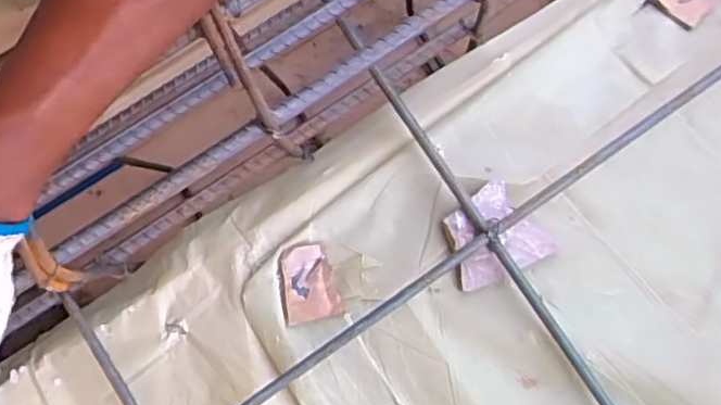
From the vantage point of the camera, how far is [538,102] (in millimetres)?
451

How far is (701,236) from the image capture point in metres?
0.439

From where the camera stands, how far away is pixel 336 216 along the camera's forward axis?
43.4cm

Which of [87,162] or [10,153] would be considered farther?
[87,162]

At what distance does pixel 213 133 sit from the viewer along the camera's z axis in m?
0.653

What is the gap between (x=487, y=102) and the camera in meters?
0.452

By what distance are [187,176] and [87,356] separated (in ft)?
0.443

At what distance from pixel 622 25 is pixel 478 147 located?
124 mm

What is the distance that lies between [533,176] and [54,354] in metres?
0.317

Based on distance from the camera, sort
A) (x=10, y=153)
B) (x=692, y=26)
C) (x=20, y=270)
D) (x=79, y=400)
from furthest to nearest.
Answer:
1. (x=692, y=26)
2. (x=79, y=400)
3. (x=20, y=270)
4. (x=10, y=153)

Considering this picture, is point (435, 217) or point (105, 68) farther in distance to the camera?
point (435, 217)

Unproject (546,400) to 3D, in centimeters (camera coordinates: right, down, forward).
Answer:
(10.9, 11.7, 41.9)

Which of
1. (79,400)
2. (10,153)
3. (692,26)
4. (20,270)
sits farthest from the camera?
(692,26)

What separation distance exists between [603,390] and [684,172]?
144 mm

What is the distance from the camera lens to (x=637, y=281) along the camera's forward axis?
446mm

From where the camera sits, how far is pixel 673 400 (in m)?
0.432

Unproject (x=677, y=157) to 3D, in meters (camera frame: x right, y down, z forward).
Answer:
(0.197, -0.028, 0.445)

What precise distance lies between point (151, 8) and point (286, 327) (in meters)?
0.202

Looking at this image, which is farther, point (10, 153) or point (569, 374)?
point (569, 374)

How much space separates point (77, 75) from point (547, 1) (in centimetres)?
31.3

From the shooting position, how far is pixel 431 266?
429mm

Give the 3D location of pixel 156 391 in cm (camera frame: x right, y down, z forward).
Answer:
(-12.5, 11.5, 41.3)

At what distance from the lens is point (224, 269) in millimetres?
427
